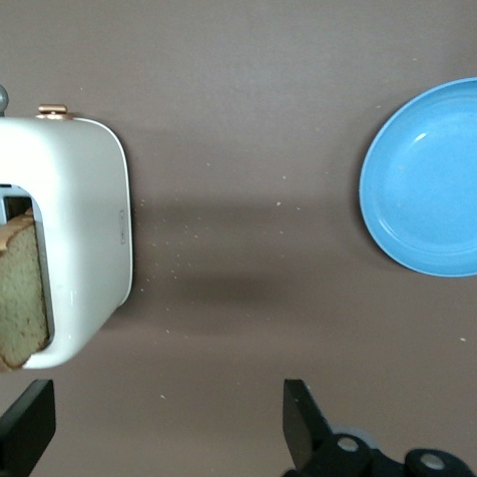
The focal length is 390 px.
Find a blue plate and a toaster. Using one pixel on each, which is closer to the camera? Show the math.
Blue plate: pixel (437, 166), depth ≈ 39.6 cm
Toaster: pixel (56, 163), depth ≈ 30.1 cm
Depths: 30.1 < 39.6
Closer to the camera: toaster
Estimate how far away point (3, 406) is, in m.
0.57
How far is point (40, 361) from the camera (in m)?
0.35
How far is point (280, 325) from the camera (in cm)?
47.7
